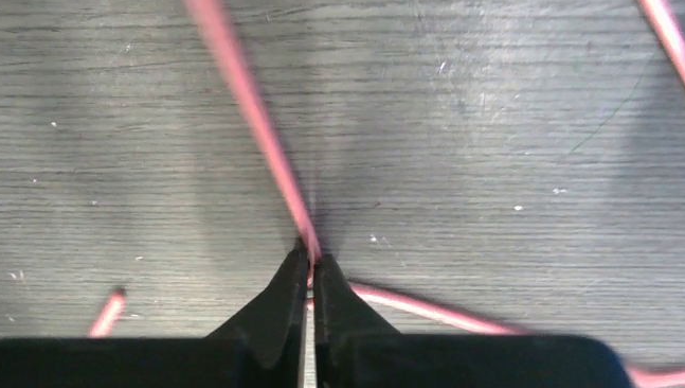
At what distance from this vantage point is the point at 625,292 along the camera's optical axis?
16.0 cm

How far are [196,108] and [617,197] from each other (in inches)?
4.94

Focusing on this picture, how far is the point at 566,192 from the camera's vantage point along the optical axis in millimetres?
139

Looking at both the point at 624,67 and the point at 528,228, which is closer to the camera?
the point at 624,67

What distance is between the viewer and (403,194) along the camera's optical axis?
138 mm

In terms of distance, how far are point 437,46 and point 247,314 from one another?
7.9 centimetres

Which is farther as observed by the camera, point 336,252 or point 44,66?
point 336,252

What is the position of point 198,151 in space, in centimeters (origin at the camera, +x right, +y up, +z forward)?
(-4.1, 1.2, 12.8)

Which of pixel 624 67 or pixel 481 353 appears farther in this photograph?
pixel 624 67

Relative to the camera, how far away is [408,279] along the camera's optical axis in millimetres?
154

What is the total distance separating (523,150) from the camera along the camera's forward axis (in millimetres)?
132

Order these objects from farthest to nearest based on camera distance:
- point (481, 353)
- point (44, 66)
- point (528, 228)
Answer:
point (528, 228), point (44, 66), point (481, 353)

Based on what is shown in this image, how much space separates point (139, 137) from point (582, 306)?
0.156 metres

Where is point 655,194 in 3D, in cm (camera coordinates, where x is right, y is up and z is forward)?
(9.3, 0.0, 14.1)

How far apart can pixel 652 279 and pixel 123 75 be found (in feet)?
0.579

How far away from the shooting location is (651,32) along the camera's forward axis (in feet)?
0.383

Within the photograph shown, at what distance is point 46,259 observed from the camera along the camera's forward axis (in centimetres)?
14.6

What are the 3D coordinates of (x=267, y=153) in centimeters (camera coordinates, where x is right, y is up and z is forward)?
(-2.1, 1.1, 12.9)

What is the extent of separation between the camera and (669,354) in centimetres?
17.6

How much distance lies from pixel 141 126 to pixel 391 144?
0.228ft

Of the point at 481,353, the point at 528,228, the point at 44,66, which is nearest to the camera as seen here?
the point at 481,353

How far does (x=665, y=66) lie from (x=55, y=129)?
16.3 cm

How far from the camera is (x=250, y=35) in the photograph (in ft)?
0.372
